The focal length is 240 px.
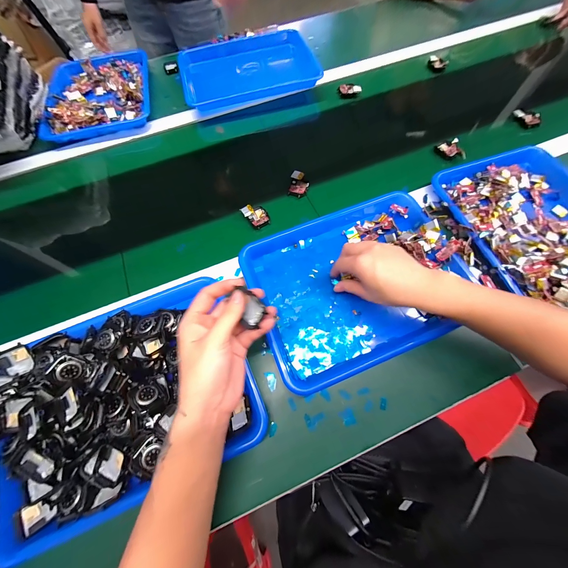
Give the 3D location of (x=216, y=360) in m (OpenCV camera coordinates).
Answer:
(-0.062, 0.070, 0.222)

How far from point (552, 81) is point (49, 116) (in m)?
1.536

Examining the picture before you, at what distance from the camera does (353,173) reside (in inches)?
35.06

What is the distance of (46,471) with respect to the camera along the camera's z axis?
11.24 inches

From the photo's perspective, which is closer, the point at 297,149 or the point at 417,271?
the point at 417,271

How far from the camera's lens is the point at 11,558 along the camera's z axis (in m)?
0.268

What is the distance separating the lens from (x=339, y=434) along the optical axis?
0.324m

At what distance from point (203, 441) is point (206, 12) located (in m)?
1.169

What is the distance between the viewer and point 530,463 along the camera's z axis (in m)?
0.236

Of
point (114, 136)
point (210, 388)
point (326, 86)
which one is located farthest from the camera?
point (326, 86)

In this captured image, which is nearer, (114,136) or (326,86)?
(114,136)

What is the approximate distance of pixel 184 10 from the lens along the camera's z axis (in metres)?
0.773

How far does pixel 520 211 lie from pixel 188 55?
834mm

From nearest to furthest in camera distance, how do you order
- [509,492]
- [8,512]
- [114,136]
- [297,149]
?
[509,492], [8,512], [114,136], [297,149]

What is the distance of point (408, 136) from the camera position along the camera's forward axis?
1.168 meters

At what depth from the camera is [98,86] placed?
0.618 metres

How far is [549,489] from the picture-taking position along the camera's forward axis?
0.729 ft

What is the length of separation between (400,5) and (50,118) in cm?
112.9

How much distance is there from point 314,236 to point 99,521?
18.48 inches

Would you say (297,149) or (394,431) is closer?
(394,431)

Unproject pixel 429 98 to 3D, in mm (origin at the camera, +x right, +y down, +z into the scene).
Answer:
(635, -809, 1050)

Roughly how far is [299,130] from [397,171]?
15.00 inches

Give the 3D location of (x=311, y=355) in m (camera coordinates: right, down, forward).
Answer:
(0.041, 0.105, 0.355)
